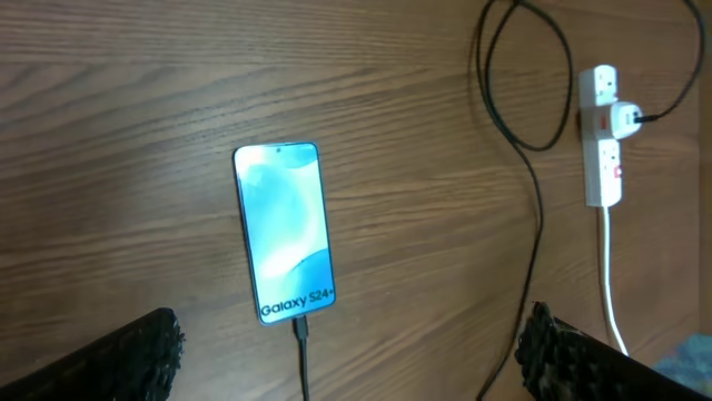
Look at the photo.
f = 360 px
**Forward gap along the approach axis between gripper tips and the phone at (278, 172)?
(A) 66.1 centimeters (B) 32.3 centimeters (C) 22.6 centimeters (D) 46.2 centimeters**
C

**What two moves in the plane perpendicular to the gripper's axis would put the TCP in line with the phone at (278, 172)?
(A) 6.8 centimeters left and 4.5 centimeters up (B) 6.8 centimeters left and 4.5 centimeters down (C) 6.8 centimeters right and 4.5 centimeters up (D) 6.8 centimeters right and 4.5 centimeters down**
B

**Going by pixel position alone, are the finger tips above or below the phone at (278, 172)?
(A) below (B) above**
A

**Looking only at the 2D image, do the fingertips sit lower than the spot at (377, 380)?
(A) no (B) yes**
A

